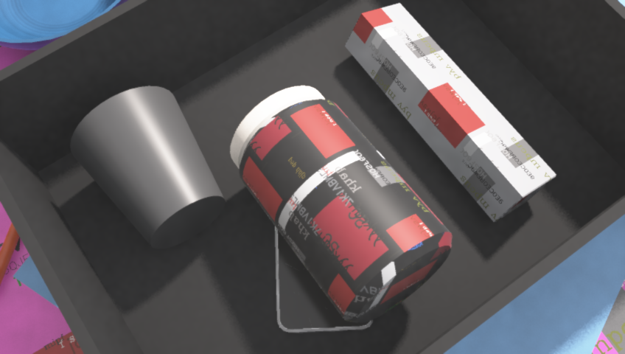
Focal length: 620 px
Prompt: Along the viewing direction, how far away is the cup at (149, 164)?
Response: roughly 41.7 centimeters

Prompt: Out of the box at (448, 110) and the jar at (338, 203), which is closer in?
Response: the jar

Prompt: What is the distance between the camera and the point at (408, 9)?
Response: roughly 55.5 centimeters

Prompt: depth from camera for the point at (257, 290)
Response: roughly 46.4 centimeters

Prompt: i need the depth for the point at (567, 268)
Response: roughly 47.2 centimeters

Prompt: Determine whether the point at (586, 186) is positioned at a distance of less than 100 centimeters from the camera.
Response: yes

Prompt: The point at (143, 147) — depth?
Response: roughly 42.0 centimeters

